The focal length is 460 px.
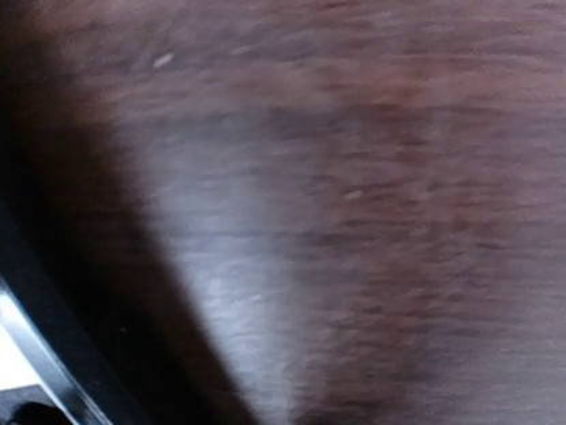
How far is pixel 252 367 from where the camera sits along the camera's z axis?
3.07 inches

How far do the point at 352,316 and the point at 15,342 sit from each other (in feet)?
0.180

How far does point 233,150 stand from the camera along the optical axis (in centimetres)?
6.2

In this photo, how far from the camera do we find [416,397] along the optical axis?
2.96 inches

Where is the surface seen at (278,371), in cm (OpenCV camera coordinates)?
(-0.1, 2.8, 7.8)

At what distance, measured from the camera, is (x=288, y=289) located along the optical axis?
70 mm

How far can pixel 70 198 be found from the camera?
70 millimetres

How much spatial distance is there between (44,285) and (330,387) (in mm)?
51

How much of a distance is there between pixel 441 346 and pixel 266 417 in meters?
0.037

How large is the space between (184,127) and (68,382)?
0.043 m

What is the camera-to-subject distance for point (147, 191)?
67mm

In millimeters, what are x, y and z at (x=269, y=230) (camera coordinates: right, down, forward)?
(-2, 3, 66)

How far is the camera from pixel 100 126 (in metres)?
0.064

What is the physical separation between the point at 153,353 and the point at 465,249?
5.8 centimetres

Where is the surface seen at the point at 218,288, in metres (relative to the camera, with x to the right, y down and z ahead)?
(-0.010, 0.012, 0.072)

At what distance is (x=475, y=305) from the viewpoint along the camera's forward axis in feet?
0.215

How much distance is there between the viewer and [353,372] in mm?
75
